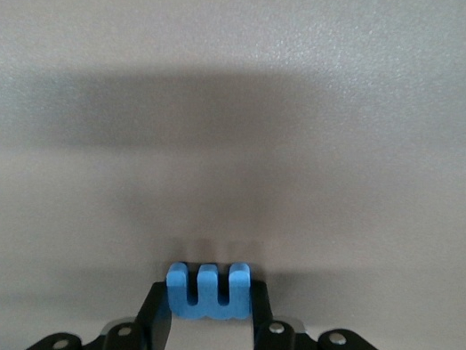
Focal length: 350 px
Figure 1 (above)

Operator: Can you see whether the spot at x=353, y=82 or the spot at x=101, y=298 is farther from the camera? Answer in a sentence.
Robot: Seen from the camera, of the spot at x=353, y=82 and the spot at x=101, y=298 the further one is the spot at x=101, y=298.
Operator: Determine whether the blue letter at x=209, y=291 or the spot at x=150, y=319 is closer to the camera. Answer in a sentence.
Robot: The nearer to the camera, of the blue letter at x=209, y=291 and the spot at x=150, y=319, is the spot at x=150, y=319.
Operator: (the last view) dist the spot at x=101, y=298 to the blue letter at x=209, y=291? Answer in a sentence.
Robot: The real-world distance between the spot at x=101, y=298 and the blue letter at x=209, y=291 is approximately 5.5 cm.
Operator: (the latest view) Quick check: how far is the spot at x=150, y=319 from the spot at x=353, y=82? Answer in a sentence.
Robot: Taking depth into account, the spot at x=150, y=319 and the spot at x=353, y=82 are 11.6 cm apart.
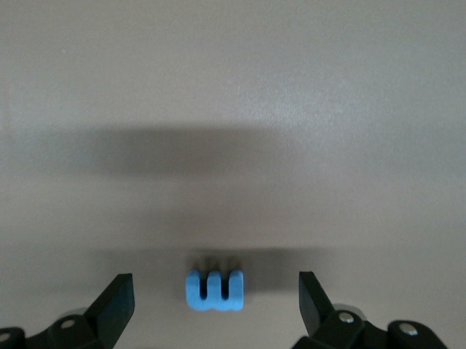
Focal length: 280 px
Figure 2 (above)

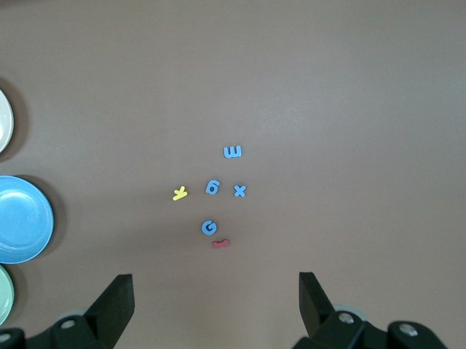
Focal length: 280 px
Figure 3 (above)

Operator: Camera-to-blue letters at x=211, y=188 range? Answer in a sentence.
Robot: The scene depth at the blue letters at x=211, y=188 is 62.3 cm.
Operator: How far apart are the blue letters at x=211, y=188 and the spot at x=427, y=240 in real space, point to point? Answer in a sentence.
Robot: A string stretched from the blue letters at x=211, y=188 to the spot at x=427, y=240 would measure 50.1 cm.
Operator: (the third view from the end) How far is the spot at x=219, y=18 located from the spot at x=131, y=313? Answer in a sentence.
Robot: The spot at x=131, y=313 lies at a distance from the spot at x=219, y=18 of about 13.5 cm.
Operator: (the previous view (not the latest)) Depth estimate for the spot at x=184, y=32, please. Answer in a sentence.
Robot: In camera coordinates, the spot at x=184, y=32 has a depth of 16.1 cm.
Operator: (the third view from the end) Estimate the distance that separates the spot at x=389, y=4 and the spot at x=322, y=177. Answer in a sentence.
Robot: The straight-line distance between the spot at x=389, y=4 and the spot at x=322, y=177 is 6.8 cm.
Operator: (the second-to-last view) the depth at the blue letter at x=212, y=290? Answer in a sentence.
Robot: The blue letter at x=212, y=290 is at a depth of 17.6 cm.
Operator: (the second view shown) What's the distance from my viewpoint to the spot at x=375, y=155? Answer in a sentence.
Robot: The camera is separated from the spot at x=375, y=155 by 16.9 cm.
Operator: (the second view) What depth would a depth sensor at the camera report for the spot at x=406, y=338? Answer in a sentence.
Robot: The distance between the camera and the spot at x=406, y=338 comes out to 9.1 cm.
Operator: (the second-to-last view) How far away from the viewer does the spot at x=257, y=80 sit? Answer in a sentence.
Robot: The distance from the camera to the spot at x=257, y=80 is 16.4 cm.
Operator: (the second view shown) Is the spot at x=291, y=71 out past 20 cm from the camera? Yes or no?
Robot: no
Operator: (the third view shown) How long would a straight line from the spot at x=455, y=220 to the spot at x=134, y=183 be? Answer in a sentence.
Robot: The real-world distance between the spot at x=455, y=220 and the spot at x=134, y=183 is approximately 72.2 cm.
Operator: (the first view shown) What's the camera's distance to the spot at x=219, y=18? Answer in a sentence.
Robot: The scene depth at the spot at x=219, y=18 is 12.8 cm.
